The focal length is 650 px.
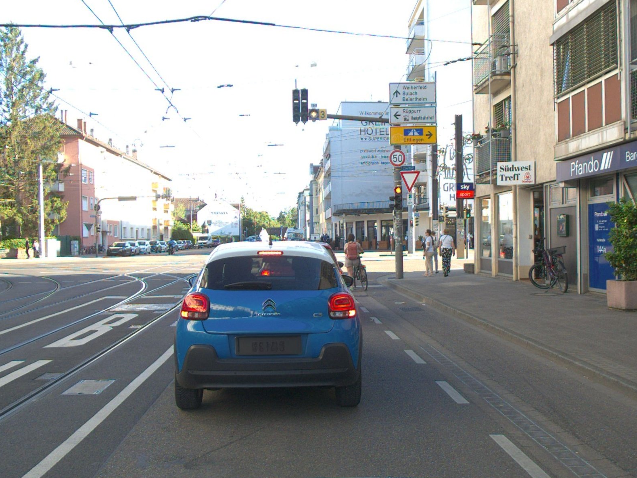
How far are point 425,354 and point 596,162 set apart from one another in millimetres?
6576

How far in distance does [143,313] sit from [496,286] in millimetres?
9245

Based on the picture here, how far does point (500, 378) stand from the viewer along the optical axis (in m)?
7.25

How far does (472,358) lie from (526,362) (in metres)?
0.73

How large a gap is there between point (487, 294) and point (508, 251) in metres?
8.27

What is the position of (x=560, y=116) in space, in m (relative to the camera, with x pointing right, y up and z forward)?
(5.44, 2.64, 14.50)

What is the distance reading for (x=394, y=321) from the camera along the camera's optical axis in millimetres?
12422

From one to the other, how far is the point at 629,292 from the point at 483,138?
1000cm

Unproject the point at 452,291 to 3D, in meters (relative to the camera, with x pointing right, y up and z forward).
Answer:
(3.43, -1.28, 16.64)

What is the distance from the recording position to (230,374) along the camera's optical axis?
546 centimetres

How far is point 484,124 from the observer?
2199cm

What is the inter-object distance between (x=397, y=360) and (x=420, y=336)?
91.4 inches

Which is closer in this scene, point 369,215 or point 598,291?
point 598,291

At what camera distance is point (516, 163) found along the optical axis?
1757cm

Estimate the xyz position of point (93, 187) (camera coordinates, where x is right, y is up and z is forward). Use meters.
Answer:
(-25.25, 5.54, 74.17)

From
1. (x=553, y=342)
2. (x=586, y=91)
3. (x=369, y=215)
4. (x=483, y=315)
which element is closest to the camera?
(x=553, y=342)

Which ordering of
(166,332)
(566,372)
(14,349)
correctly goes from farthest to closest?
(166,332) > (14,349) > (566,372)

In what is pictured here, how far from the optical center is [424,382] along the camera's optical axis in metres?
7.09

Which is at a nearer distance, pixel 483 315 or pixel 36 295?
pixel 483 315

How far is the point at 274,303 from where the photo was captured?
5527mm

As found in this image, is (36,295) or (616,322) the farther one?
(36,295)

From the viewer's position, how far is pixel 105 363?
8220 millimetres

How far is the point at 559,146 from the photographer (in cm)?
1447
